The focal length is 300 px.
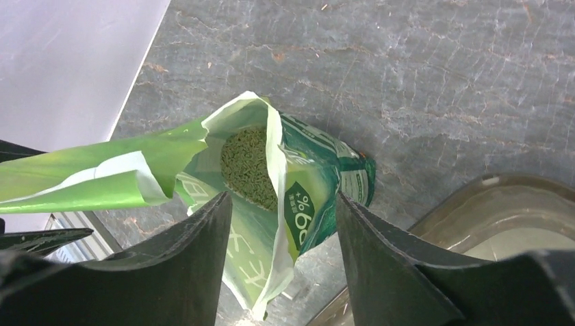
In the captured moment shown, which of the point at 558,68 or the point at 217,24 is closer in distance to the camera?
the point at 558,68

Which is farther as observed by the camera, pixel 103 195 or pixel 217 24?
pixel 217 24

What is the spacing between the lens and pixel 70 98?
551mm

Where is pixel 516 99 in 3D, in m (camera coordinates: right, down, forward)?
(0.233, -0.064, 0.297)

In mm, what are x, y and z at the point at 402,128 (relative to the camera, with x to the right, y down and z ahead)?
(134, -40, 344)

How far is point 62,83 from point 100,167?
1.740 feet

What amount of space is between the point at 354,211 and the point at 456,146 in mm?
262

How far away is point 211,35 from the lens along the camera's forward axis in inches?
18.77

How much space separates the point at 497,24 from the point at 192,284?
0.379 metres

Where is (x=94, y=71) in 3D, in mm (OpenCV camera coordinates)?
(-366, -174, 555)

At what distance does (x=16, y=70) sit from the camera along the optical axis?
0.470 meters

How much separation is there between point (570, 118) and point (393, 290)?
1.077ft

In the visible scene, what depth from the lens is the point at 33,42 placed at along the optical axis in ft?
1.531

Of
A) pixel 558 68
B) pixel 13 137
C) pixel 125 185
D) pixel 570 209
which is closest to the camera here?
pixel 125 185

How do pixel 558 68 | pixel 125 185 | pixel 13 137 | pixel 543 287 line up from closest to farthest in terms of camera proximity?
pixel 543 287 < pixel 125 185 < pixel 558 68 < pixel 13 137

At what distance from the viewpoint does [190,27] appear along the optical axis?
1.632 ft

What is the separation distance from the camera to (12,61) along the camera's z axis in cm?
46.1

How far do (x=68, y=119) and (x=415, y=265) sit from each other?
68.9 centimetres

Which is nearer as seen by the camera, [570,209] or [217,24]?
[570,209]

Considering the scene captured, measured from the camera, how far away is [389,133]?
35.0cm

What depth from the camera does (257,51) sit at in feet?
1.432

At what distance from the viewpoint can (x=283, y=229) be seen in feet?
0.508

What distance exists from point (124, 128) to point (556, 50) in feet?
2.098
